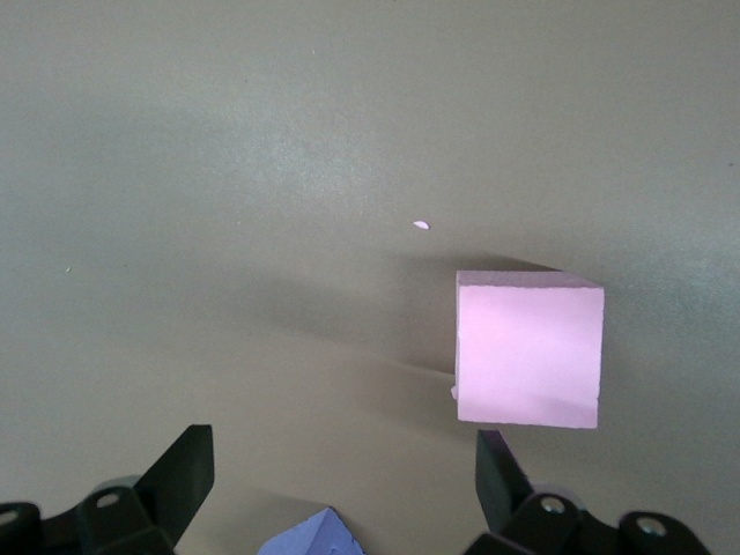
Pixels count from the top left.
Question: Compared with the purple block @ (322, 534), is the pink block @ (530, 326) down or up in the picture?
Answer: up

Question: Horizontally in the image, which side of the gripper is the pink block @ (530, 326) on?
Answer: right

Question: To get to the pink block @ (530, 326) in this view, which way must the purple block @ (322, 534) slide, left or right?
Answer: right

